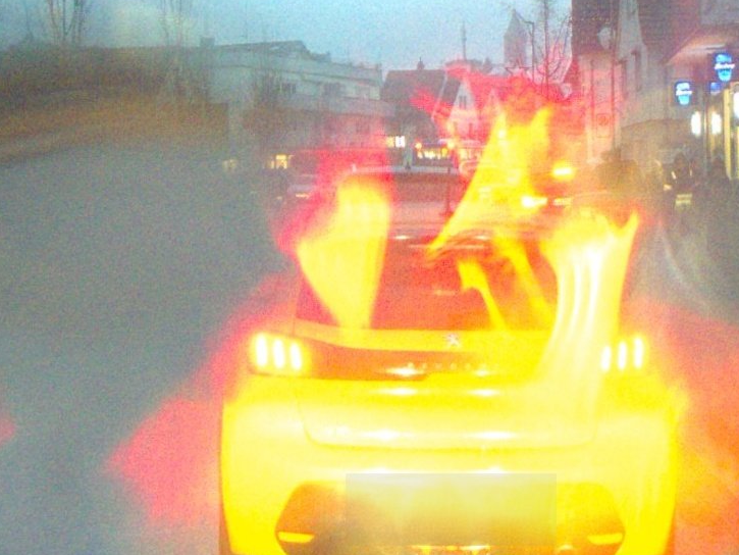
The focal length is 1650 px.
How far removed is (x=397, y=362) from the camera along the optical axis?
5696 mm

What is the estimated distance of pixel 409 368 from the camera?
5.64m

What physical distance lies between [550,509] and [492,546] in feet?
0.76

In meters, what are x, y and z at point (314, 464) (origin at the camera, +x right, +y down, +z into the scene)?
(-0.18, 0.61, 5.68)

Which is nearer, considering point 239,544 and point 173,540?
point 239,544

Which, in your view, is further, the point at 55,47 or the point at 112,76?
the point at 112,76

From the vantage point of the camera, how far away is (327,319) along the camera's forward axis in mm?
5815

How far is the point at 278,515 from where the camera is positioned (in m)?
5.70

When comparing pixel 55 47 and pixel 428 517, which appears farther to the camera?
pixel 55 47

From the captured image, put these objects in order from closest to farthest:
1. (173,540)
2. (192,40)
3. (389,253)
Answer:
(389,253)
(173,540)
(192,40)

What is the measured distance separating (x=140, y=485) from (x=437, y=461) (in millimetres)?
3251

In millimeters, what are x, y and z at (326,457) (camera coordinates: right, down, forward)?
(-144, 587, 5697)

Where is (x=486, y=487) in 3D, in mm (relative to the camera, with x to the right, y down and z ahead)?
(401, 675, 5618)

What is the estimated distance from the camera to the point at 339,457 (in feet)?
18.7

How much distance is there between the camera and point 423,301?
19.0ft

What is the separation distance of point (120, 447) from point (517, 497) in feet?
14.9

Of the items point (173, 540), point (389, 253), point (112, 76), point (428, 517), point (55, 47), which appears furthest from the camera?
point (112, 76)

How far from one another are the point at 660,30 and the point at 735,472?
4068 cm

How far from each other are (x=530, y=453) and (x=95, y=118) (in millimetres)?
67500

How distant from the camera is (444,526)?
18.3 ft

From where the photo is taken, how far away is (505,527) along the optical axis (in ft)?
18.3

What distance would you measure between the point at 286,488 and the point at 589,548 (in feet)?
3.46

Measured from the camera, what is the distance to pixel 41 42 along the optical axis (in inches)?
1190
